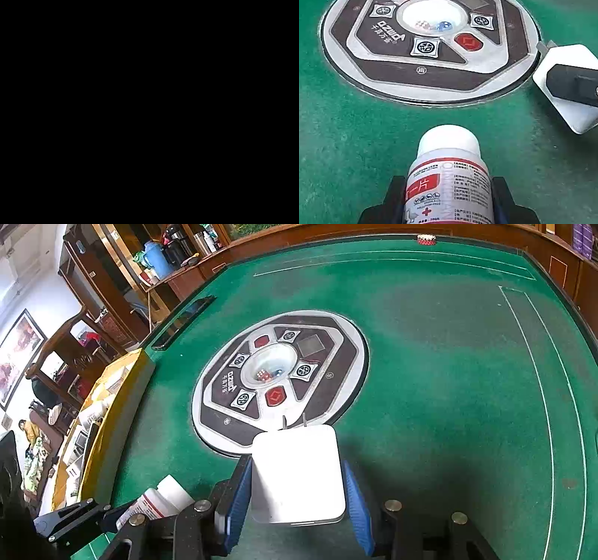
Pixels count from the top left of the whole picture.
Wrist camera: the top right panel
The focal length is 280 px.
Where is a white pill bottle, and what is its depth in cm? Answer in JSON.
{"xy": [449, 202], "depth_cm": 9.0}
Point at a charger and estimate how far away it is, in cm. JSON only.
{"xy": [578, 56], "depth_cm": 16.1}
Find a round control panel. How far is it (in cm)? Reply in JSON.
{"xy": [429, 34], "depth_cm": 21.9}
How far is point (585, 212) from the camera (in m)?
0.144
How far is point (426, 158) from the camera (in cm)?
10.7
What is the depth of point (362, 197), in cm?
13.8
